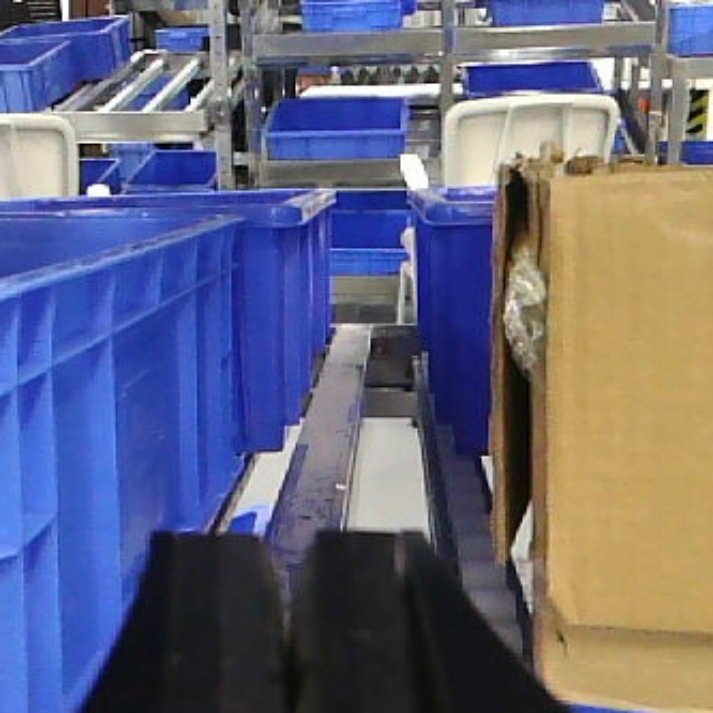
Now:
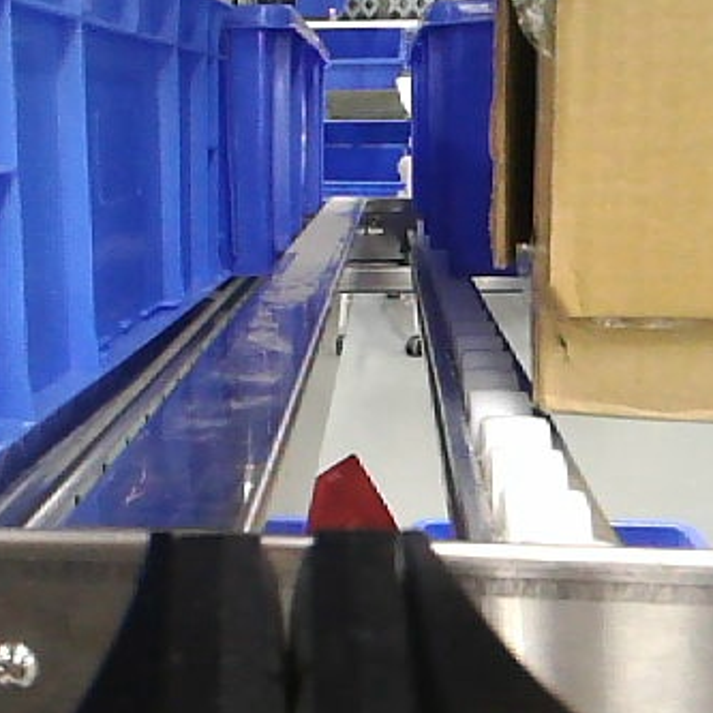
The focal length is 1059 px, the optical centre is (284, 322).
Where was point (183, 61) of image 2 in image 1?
[199, 295]
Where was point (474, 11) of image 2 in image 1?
[472, 214]
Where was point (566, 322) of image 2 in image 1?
[564, 625]
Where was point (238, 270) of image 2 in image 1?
[252, 449]
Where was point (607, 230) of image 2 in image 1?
[599, 548]
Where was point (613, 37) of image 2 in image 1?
[600, 378]
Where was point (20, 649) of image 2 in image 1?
out of view
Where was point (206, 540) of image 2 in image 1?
on the gripper
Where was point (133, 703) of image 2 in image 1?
on the gripper
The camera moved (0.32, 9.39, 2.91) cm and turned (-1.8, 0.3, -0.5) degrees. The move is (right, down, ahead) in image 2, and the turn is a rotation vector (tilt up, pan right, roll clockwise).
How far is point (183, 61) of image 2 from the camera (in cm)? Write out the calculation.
In image 1: (199, 295)
Lens distortion: small
Without the rotation = (199, 295) rotated by (1.8, -0.3, 0.5) degrees = (194, 261)
Parallax in y = 261 - 61 = 200 px
Pixels from centre = 261 - 322 = -61 px
Depth = (focal length * move down - pixels from centre * move ahead) / parallax = (1059 * 9.39 - (-61) * 2.91) / 200 = (9944.01 - (-177.51)) / 200 = 10121.52 / 200 = 50.6 cm
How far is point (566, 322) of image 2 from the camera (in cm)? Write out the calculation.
In image 1: (564, 625)
Lens distortion: small
Without the rotation = (564, 625) rotated by (1.8, -0.3, 0.5) degrees = (553, 591)
Parallax in y = 591 - 322 = 269 px
Pixels from centre = 591 - 322 = 269 px
Depth = (focal length * move down - pixels from centre * move ahead) / parallax = (1059 * 9.39 - 269 * 2.91) / 269 = (9944.01 - 782.79) / 269 = 9161.22 / 269 = 34.1 cm
